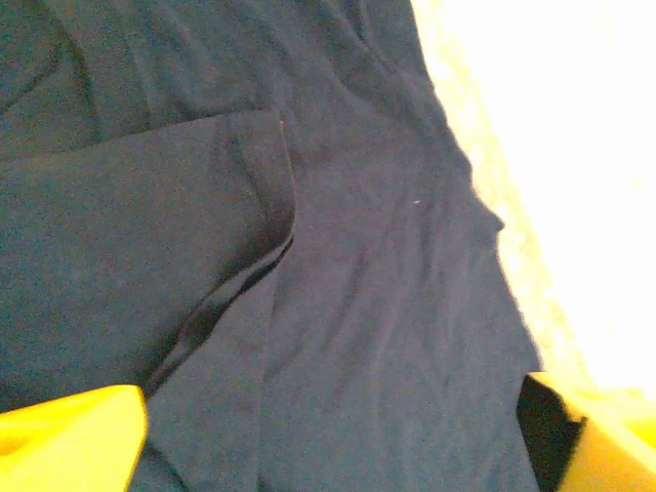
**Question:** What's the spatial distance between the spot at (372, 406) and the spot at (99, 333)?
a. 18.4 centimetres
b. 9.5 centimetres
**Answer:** a

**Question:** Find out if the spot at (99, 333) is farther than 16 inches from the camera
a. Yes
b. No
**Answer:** b

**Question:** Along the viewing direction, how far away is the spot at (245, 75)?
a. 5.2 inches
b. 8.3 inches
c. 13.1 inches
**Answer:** b

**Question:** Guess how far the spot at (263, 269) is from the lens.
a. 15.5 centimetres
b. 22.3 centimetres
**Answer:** b

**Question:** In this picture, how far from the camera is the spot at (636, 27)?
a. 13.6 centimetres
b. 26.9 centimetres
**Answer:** b

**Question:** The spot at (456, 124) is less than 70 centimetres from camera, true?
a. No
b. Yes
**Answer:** b

